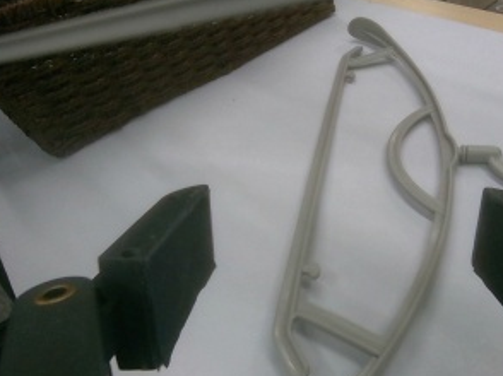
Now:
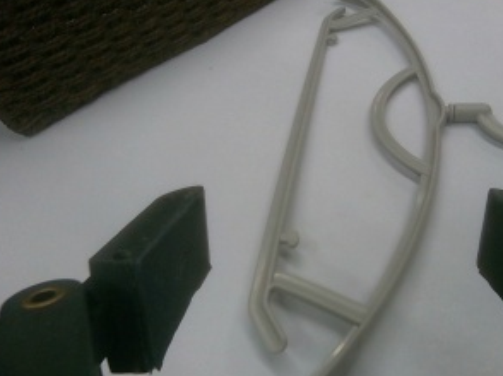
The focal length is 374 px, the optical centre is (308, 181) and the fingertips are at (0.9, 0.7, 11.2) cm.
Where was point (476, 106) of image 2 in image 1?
[487, 149]
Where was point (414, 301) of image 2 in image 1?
[429, 335]
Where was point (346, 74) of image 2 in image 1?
[363, 111]
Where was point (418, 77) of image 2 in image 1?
[432, 118]
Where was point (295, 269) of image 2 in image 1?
[316, 299]
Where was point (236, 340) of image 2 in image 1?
[260, 367]
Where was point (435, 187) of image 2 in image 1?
[448, 225]
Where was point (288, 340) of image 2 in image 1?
[310, 369]
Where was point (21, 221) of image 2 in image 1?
[51, 238]
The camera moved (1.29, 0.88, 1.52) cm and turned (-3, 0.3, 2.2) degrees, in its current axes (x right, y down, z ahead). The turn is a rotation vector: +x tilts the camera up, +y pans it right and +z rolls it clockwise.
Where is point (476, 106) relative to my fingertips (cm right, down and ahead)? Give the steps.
Match in image 1: (487, 149)
Lens distortion: small
With the camera's turn undone = (487, 149) rotated by (3, -0.3, -2.2) degrees = (484, 122)
Shift in y = 122 - 106 = 16 px
Pixels from centre = 122 - 181 = -59 px
Depth = (focal length * move down - pixels from centre * move ahead) / shift = (374 * 0.88 - (-59) * 1.52) / 16 = (329.12 - (-89.68)) / 16 = 418.8 / 16 = 26.2 cm
Right of the camera = (x - centre x) * depth / focal length = (476 - 308) * 26.2 / 374 = 11.8 cm
Down from the camera = (y - centre y) * depth / focal length = (106 - 181) * 26.2 / 374 = -5.3 cm
From the fingertips = (right, down, depth) - fingertips = (11.8, -5.3, 26.2) - (0.9, 0.7, 11.2) = (10.9, -6.0, 15.0) cm
If I closed now, would that point be between the fingertips? no
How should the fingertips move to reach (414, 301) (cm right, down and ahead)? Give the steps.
Match in image 1: (429, 335)
Lens distortion: small
With the camera's turn undone = (429, 335) rotated by (3, -0.3, -2.2) degrees = (430, 308)
Shift in x = 430 - 414 = 16 px
Pixels from centre = 430 - 308 = 122 px
Depth = (focal length * move right - pixels from centre * move ahead) / shift = (374 * 1.29 - 122 * 1.52) / 16 = (482.46 - 185.44) / 16 = 297.02 / 16 = 18.6 cm
Right of the camera = (x - centre x) * depth / focal length = (414 - 308) * 18.6 / 374 = 5.3 cm
Down from the camera = (y - centre y) * depth / focal length = (301 - 181) * 18.6 / 374 = 6.0 cm
From the fingertips = (right, down, depth) - fingertips = (5.3, 6.0, 18.6) - (0.9, 0.7, 11.2) = (4.4, 5.3, 7.4) cm
If I closed now, would that point be between the fingertips? no
